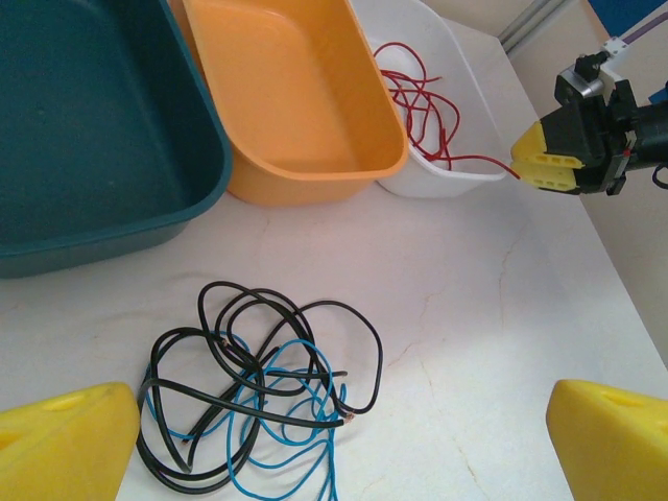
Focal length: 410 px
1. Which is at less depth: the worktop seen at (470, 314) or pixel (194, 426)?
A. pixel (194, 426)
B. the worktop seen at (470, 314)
A. pixel (194, 426)
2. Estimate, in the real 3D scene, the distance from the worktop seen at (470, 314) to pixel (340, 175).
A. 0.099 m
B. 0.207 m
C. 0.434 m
B. 0.207 m
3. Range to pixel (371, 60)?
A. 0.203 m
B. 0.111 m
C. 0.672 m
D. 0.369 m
D. 0.369 m
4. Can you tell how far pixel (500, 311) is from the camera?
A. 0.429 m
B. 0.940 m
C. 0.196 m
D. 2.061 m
A. 0.429 m
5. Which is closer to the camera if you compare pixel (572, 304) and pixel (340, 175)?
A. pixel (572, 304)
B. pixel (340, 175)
B. pixel (340, 175)
